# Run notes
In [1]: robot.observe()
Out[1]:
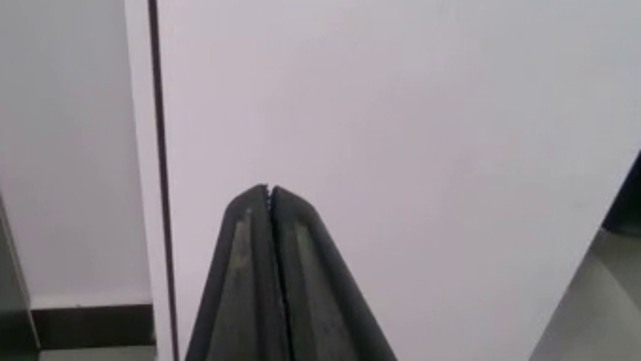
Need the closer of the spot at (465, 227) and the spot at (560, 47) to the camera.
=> The spot at (560, 47).
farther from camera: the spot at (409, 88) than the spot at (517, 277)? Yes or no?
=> No.
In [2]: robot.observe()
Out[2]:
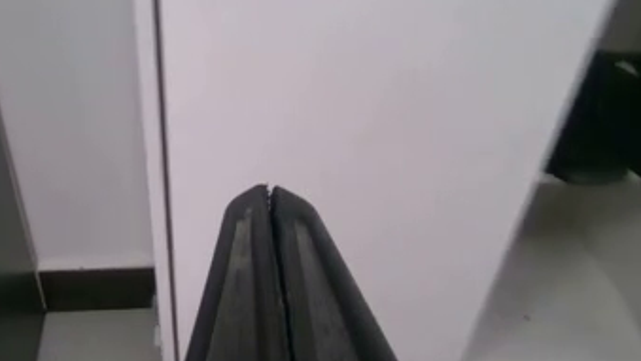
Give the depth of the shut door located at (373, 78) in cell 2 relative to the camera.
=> 35.2 centimetres.
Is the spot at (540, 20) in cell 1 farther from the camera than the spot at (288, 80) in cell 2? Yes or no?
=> No.
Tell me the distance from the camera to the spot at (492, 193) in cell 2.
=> 42.2 centimetres.
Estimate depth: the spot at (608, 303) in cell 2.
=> 68.2 centimetres.
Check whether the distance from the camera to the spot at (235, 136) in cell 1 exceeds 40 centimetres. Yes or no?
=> No.
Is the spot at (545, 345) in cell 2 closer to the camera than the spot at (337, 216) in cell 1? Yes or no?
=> No.
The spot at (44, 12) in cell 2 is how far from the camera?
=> 54.7 centimetres.
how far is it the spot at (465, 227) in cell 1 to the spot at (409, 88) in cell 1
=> 9.6 centimetres.
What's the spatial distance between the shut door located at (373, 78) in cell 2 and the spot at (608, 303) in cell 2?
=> 45.9 centimetres.
